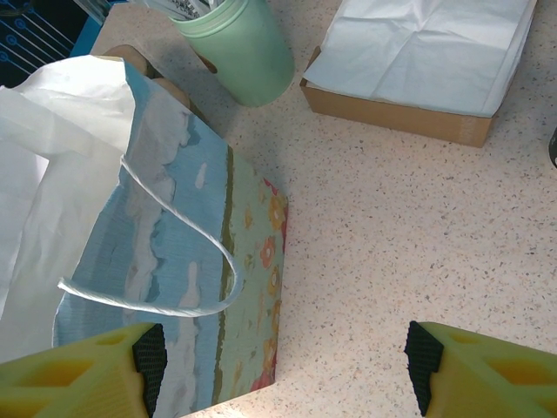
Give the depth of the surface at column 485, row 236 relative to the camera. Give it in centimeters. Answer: Approx. 33.3 cm
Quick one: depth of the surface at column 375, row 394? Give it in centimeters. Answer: Approx. 32.6 cm
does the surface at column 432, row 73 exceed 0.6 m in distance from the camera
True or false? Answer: False
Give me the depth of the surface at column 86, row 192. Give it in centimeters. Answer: Approx. 29.8 cm
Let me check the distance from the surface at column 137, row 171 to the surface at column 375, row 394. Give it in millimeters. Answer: Approx. 297 mm
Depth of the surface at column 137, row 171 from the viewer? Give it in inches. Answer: Approx. 7.2 in
